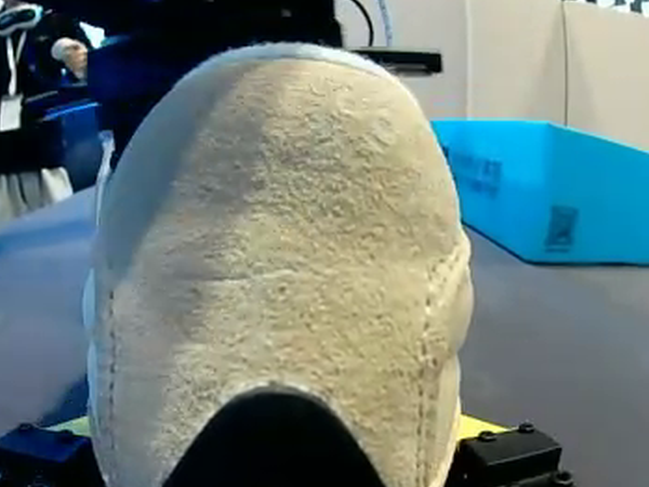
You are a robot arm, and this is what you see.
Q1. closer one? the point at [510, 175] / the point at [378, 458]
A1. The point at [378, 458].

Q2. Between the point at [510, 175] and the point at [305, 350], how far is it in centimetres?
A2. About 40.2 cm.

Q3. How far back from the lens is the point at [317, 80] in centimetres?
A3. About 6.9 cm.

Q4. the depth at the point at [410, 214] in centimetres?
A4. About 7.2 cm.

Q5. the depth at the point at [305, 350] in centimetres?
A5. About 6.2 cm.

